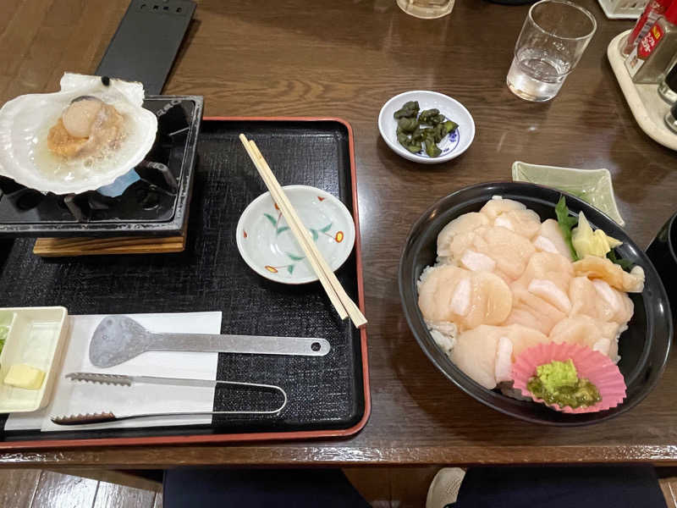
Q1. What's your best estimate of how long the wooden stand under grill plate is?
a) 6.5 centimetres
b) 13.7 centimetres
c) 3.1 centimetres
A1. b

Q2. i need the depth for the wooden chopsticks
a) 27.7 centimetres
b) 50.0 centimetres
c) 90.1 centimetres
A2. b

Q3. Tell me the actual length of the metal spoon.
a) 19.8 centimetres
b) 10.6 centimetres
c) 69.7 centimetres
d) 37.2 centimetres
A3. a

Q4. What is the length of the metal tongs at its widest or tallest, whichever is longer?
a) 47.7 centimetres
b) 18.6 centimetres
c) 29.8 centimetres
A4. b

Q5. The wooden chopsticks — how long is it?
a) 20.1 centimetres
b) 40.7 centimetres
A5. a

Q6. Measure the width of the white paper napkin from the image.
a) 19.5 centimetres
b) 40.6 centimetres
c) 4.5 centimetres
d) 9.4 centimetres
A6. d

